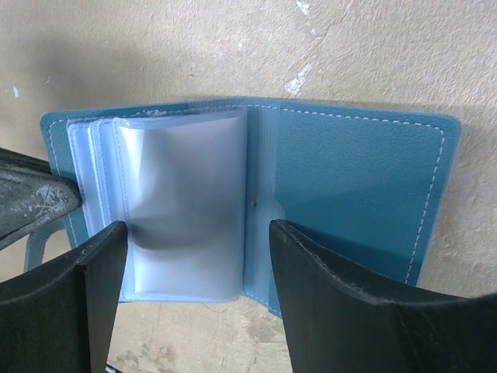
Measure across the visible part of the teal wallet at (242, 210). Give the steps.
Real size ≈ 8.9 cm
Opposite edges: (235, 291), (253, 98)
Size in the image = √((253 − 235)² + (291 − 98)²) = 194 px
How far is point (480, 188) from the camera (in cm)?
11.2
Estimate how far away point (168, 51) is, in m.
0.154
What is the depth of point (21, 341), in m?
0.061
